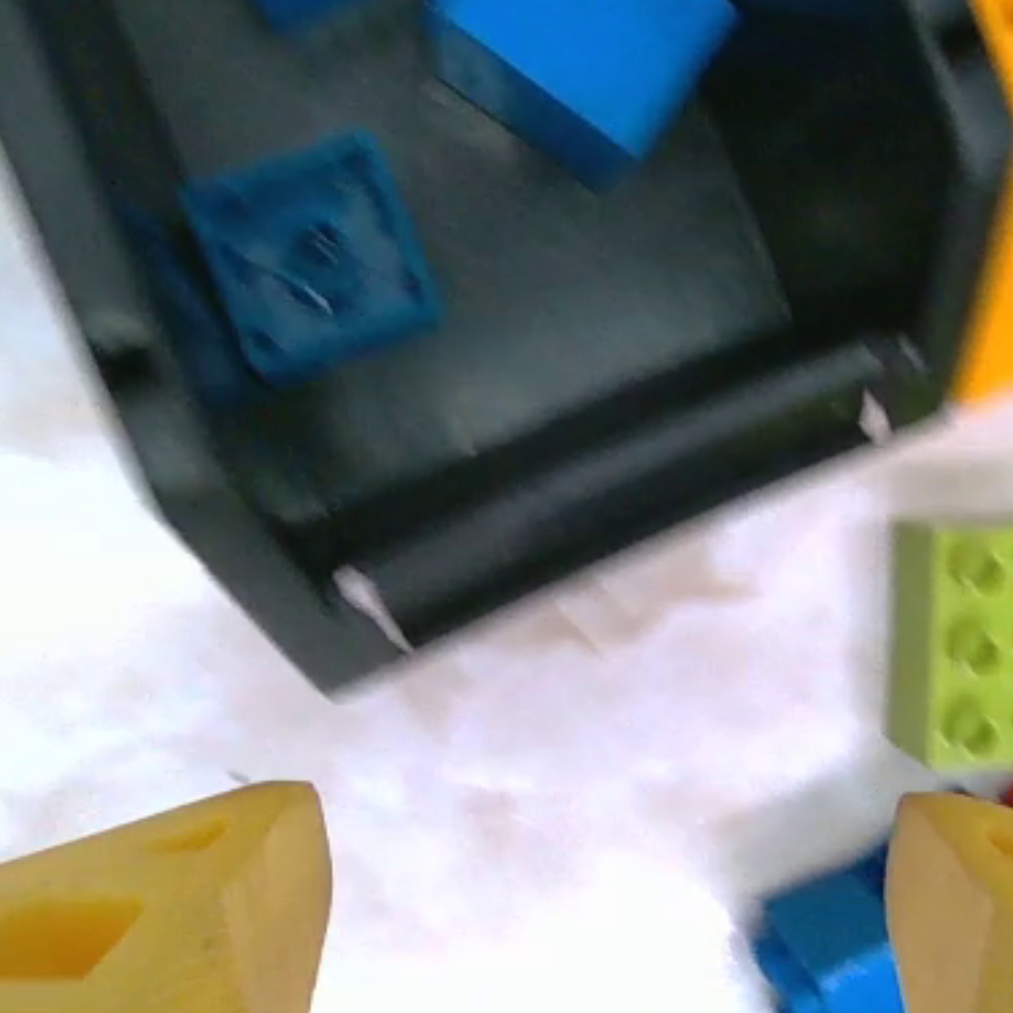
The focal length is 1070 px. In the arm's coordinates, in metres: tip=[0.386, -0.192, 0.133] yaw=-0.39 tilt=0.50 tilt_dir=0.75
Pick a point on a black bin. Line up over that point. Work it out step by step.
Black bin: pixel (266, 582)
Going straight down, the gripper lands at: (473, 627)
Offset right in the picture ≈ -0.033 m
Offset up in the picture ≈ 0.018 m
Picture right, in the arm's axes = (cos(yaw), sin(yaw)) = (cos(-0.39), sin(-0.39)) = (0.925, -0.380)
Picture up, in the arm's axes = (-sin(yaw), cos(yaw)) = (0.380, 0.925)
Move = offset right × picture right + offset up × picture up = -0.033 × (0.925, -0.380) + 0.018 × (0.380, 0.925) = (-0.024, 0.029) m
Goal = tip + move = (0.386, -0.192) + (-0.024, 0.029) = (0.362, -0.163) m
Length of the move = √((-0.024)² + 0.029²) = 0.038 m
Already lined up (within 0.02 m)? 0.038 ≥ 0.02, so no
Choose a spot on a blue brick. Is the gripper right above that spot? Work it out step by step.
Blue brick: pixel (836, 987)
Going straight down, the gripper lands at: (473, 627)
Offset right in the picture ≈ 0.064 m
Offset up in the picture ≈ -0.063 m
Picture right, in the arm's axes = (cos(yaw), sin(yaw)) = (cos(-0.39), sin(-0.39)) = (0.925, -0.380)
Picture up, in the arm's axes = (-sin(yaw), cos(yaw)) = (0.380, 0.925)
Move = offset right × picture right + offset up × picture up = 0.064 × (0.925, -0.380) + (-0.063) × (0.380, 0.925) = (0.035, -0.083) m
Goal = tip + move = (0.386, -0.192) + (0.035, -0.083) = (0.421, -0.275) m
Length of the move = √(0.035² + (-0.083)²) = 0.090 m
Lined up (within 0.02 m)? 0.090 ≥ 0.02, so no
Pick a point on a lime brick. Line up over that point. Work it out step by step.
Lime brick: pixel (984, 641)
Going straight down, the gripper lands at: (473, 627)
Offset right in the picture ≈ 0.097 m
Offset up in the picture ≈ -0.001 m
Picture right, in the arm's axes = (cos(yaw), sin(yaw)) = (cos(-0.39), sin(-0.39)) = (0.925, -0.380)
Picture up, in the arm's axes = (-sin(yaw), cos(yaw)) = (0.380, 0.925)
Move = offset right × picture right + offset up × picture up = 0.097 × (0.925, -0.380) + (-0.001) × (0.380, 0.925) = (0.089, -0.038) m
Goal = tip + move = (0.386, -0.192) + (0.089, -0.038) = (0.475, -0.230) m
Length of the move = √(0.089² + (-0.038)²) = 0.097 m
Already lined up (within 0.02 m)? 0.097 ≥ 0.02, so no
